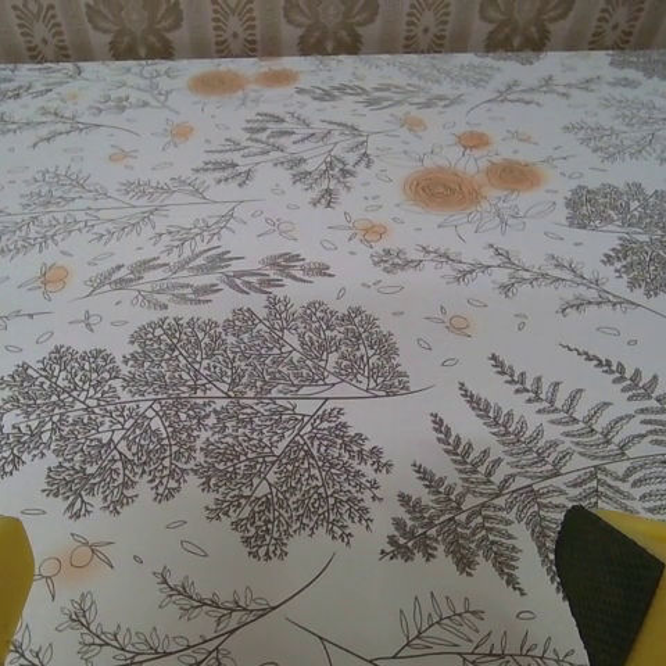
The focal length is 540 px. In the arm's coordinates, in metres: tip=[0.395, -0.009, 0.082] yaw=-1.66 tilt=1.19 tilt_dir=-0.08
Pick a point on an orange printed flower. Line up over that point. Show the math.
Orange printed flower: at (437, 188)
Going straight down, the gripper lands at: (303, 642)
Error right in the picture ≈ 0.076 m
Error up in the picture ≈ 0.210 m
Picture right, in the arm's axes = (cos(yaw), sin(yaw)) = (cos(-1.66), sin(-1.66)) = (-0.089, -0.996)
Picture up, in the arm's axes = (-sin(yaw), cos(yaw)) = (0.996, -0.089)
Move = error right × picture right + error up × picture up = 0.076 × (-0.089, -0.996) + 0.210 × (0.996, -0.089) = (0.202, -0.094) m
New position = tip + move = (0.395, -0.009) + (0.202, -0.094) = (0.597, -0.103) m
Length of the move = √(0.202² + (-0.094)²) = 0.223 m
Lined up before moving (within 0.02 m)? 0.223 ≥ 0.02, so no
